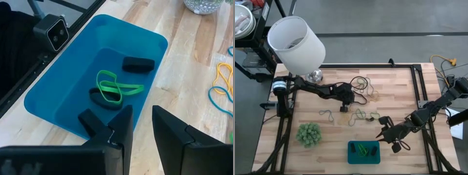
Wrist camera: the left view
lateral gap to the blue bin @ (x=74, y=63) (inches; use signs: + is right) = -3.9
the blue bin @ (x=74, y=63) distance from lens (inches) = 9.5
